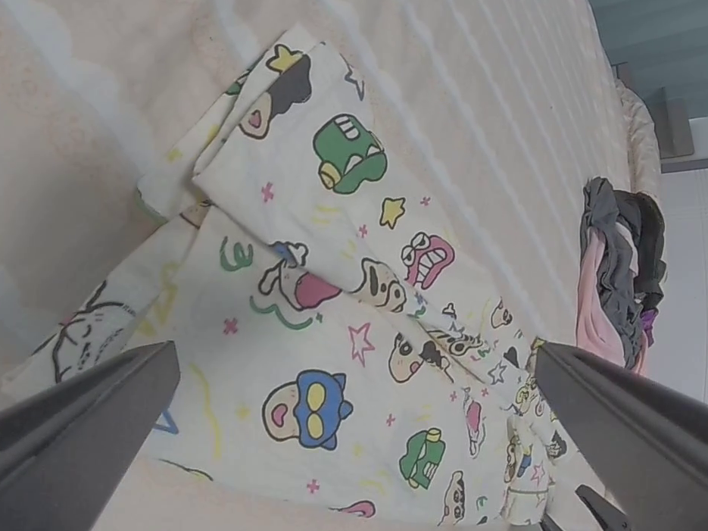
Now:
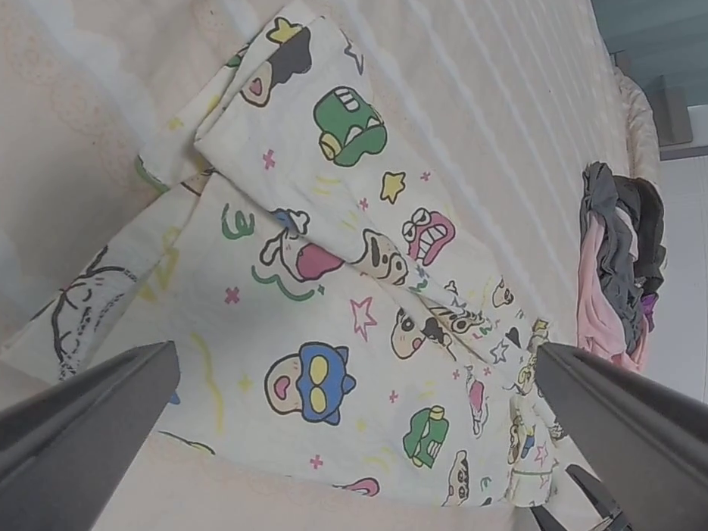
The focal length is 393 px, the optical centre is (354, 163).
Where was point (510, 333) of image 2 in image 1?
[508, 353]
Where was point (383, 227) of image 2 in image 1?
[382, 254]
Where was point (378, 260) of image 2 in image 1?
[377, 289]
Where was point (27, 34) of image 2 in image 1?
[24, 64]
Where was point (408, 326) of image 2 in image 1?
[406, 351]
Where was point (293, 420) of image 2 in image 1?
[290, 446]
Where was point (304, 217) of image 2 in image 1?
[302, 249]
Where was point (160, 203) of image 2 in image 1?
[159, 236]
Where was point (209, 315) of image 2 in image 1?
[207, 346]
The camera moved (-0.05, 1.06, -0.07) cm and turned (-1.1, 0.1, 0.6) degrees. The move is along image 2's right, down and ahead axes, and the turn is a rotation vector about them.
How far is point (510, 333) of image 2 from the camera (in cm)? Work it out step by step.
Match in image 1: (508, 353)
Lens distortion: too large to triangulate
Estimated depth ≈ 35.6 cm
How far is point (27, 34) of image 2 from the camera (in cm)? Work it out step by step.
Match in image 1: (24, 64)
Lens distortion: too large to triangulate
Estimated depth ≈ 11.4 cm
